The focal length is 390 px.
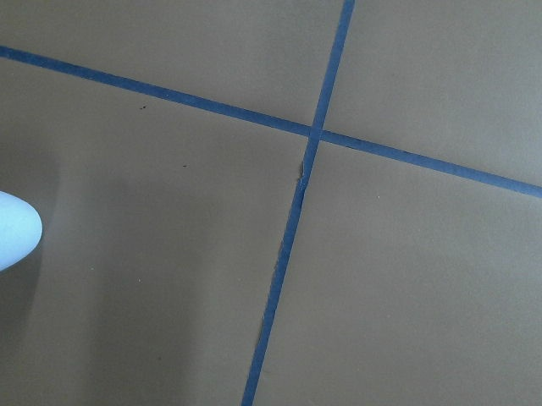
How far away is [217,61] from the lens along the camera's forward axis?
0.36 m

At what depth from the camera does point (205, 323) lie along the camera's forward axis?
0.36 meters

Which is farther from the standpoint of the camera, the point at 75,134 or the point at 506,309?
the point at 506,309

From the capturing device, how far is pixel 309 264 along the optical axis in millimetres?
367

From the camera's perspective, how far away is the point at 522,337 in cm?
37.9

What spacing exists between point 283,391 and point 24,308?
24.7 cm

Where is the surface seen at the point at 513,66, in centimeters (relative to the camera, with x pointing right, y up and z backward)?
(23.5, 13.2, -38.0)

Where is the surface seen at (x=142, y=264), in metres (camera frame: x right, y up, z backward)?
(-0.118, -0.057, -0.358)

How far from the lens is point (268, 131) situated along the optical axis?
0.36m

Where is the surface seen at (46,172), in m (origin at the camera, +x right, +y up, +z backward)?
(-0.204, 0.026, -0.353)

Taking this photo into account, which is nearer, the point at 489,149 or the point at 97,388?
the point at 97,388

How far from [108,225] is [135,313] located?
0.08 m

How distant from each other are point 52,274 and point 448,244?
36.9cm

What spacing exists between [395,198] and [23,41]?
37.1cm

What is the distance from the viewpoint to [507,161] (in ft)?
1.24

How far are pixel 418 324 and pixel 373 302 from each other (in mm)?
49

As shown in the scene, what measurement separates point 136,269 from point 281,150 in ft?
0.56

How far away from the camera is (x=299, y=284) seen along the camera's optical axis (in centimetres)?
36.6

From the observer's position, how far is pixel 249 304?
0.36m

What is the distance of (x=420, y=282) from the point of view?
373 mm
